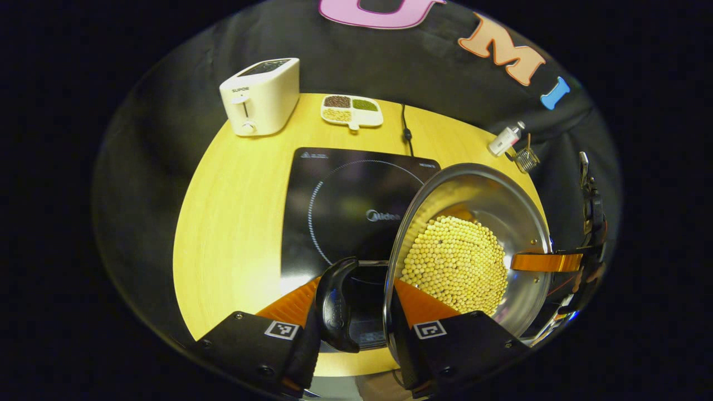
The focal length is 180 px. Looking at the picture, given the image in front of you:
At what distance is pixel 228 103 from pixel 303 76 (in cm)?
27.5

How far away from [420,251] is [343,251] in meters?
0.090

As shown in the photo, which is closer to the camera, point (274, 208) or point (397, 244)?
point (397, 244)

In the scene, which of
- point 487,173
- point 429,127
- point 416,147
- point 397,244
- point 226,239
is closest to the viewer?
point 397,244

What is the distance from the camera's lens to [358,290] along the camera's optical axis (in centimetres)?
17.8

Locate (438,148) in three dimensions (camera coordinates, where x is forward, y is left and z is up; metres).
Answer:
(0.420, -0.217, 0.167)

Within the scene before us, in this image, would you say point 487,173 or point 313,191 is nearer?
point 487,173

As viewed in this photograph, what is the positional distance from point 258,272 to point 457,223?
0.278 meters

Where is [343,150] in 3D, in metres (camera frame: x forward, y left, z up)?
(0.276, 0.021, 0.098)

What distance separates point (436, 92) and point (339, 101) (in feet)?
0.989

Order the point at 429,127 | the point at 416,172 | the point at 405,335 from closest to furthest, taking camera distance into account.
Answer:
the point at 405,335
the point at 416,172
the point at 429,127

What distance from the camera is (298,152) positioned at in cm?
25.9

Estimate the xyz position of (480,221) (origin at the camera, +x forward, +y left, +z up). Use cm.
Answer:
(20.5, -17.4, -2.9)

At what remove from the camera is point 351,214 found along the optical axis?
0.756 feet

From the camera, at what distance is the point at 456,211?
7.84 inches

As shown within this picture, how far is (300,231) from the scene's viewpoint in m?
0.209

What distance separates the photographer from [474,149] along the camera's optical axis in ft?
1.546

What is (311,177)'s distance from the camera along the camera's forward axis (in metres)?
0.244

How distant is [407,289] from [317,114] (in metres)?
0.441

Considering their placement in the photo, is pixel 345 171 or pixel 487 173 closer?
pixel 487 173

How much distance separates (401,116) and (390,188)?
0.326 meters

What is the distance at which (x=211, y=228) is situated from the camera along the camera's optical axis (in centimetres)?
21.3

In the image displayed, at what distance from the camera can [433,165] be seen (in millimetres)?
313
